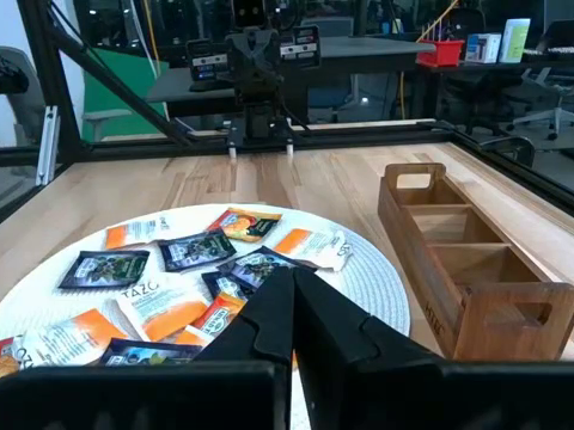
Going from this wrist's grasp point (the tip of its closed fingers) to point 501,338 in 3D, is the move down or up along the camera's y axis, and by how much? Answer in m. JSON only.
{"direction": "down", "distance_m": 0.066}

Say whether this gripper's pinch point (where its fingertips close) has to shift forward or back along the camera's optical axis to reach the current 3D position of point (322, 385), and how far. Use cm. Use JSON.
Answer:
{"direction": "back", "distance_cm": 3.5}

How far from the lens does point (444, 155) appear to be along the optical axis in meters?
0.705

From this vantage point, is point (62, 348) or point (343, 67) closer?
point (62, 348)

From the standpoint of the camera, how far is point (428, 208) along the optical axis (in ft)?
1.360

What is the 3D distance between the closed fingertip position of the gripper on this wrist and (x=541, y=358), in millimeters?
255

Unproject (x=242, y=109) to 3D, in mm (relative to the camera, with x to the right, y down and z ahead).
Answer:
(-87, -203, 741)

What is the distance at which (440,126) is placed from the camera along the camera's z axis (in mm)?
826

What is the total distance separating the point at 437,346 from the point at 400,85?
10.134 ft

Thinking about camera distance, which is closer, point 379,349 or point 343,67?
point 379,349

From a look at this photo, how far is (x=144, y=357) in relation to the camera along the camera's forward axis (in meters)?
0.289

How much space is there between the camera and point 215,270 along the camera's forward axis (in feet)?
1.284

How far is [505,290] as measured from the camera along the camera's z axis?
0.862 feet

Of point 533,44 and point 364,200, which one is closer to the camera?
point 364,200

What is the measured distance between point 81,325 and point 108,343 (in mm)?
38

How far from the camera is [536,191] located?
0.556m

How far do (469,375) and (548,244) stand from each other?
47.9cm

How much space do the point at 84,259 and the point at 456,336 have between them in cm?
36.8

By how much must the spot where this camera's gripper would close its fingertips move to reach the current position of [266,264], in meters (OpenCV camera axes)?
(-0.025, 0.032, 0.291)

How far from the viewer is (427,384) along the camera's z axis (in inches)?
1.53

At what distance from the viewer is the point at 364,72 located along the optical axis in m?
1.114

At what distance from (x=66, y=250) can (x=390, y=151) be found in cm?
56.8

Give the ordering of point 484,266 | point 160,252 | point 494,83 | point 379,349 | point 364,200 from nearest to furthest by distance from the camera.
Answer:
point 379,349
point 484,266
point 160,252
point 364,200
point 494,83

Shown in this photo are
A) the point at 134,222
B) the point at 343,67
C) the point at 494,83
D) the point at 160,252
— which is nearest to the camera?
the point at 160,252

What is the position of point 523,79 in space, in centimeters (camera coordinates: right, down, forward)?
(216.4, -125.0, 371.2)

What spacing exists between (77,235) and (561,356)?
49.6cm

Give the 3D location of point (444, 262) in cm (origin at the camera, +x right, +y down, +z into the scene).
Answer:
(13.2, 4.0, 33.7)
